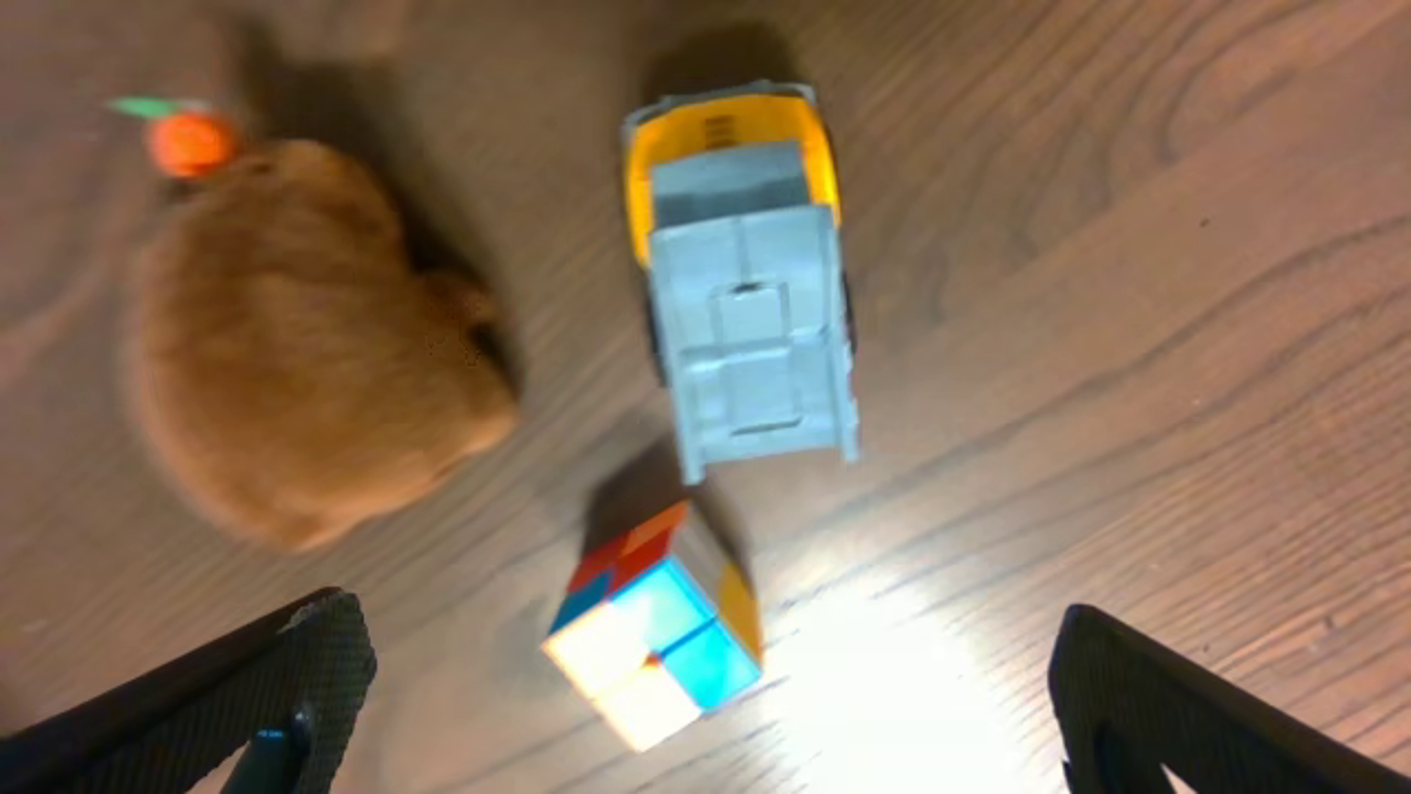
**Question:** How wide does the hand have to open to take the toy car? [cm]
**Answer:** 4.6 cm

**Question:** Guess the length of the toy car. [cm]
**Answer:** 9.7 cm

